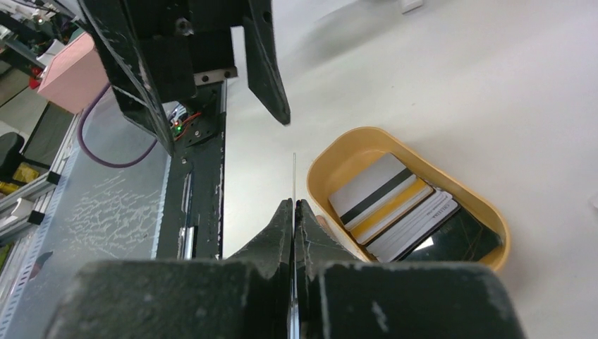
Q: Need depth of the spot at pixel (523, 171) from the camera.
A) 80.9cm
B) 27.0cm
C) 46.7cm
A: B
Q: What's the depth of the spot at pixel (468, 137) in this frame?
A) 20.7cm
B) 30.9cm
A: B
Q: The spot at pixel (220, 97) nearer to the lens than the spot at pixel (416, 215)?
A) Yes
B) No
A: B
